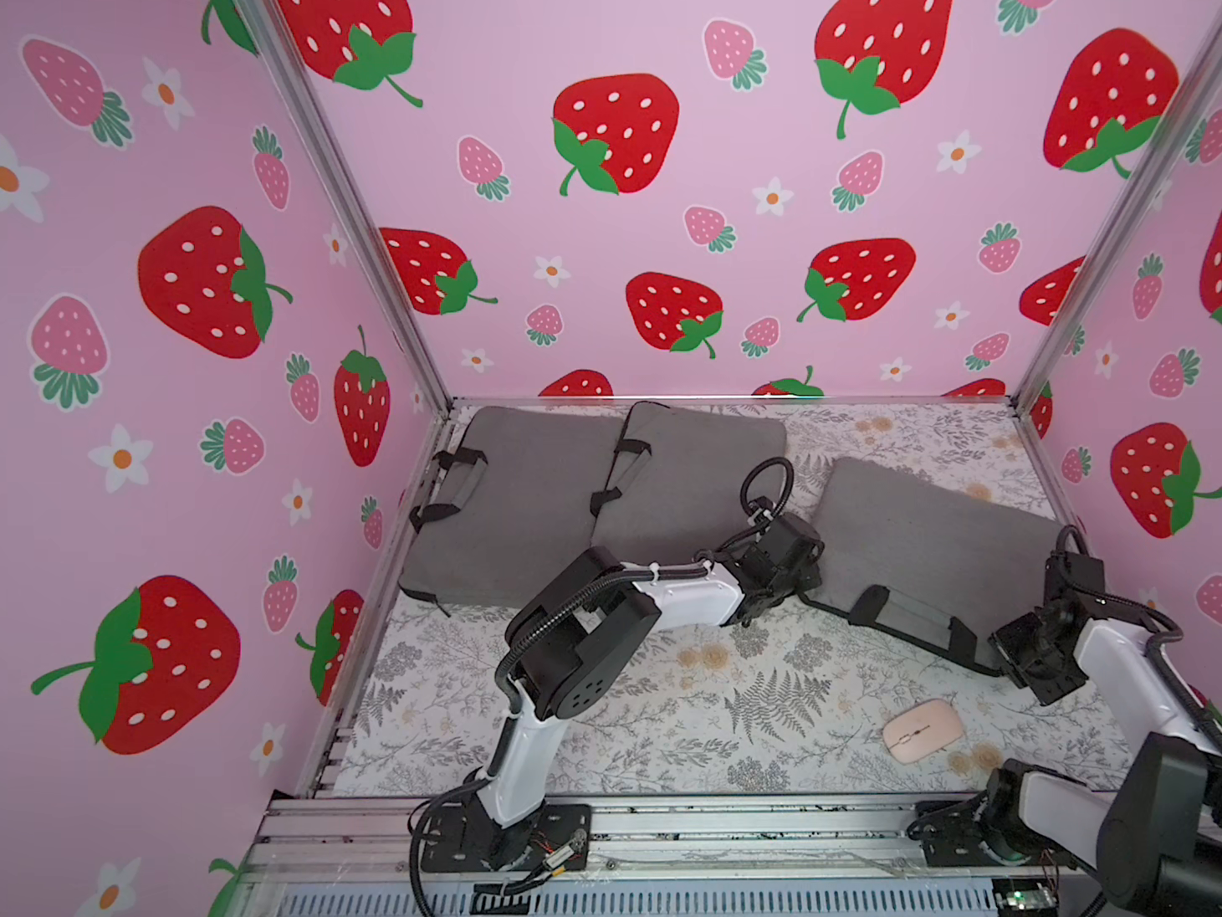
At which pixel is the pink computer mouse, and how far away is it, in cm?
(913, 734), 81.3 cm
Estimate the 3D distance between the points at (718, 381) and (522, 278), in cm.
42.3
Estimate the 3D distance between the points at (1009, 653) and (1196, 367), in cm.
47.0
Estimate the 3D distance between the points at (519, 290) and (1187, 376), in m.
1.045
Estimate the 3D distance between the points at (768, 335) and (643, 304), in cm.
24.1
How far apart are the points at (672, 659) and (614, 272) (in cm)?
64.9
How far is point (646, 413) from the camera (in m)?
1.158
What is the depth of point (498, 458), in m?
1.092
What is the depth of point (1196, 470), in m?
0.835
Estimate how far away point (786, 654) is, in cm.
90.6
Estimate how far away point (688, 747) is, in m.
0.825
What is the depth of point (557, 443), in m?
1.132
